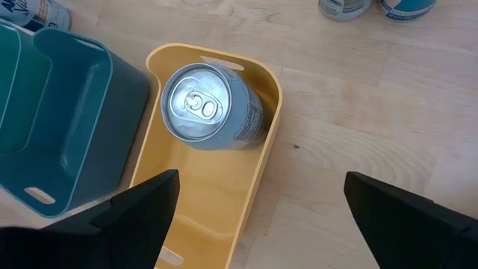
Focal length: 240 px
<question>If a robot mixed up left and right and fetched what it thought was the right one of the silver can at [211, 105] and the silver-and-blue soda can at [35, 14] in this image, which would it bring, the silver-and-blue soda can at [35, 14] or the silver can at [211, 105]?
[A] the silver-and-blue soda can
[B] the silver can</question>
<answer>A</answer>
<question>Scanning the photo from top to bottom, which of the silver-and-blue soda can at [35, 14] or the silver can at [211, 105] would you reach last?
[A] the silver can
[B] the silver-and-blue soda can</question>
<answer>A</answer>
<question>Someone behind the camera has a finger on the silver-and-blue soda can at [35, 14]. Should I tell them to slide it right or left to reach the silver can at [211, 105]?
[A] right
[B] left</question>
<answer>A</answer>
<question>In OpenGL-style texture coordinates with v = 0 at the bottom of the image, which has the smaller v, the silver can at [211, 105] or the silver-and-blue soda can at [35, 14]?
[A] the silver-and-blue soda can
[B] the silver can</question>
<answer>B</answer>
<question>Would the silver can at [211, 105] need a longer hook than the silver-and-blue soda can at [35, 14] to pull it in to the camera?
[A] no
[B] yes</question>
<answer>A</answer>
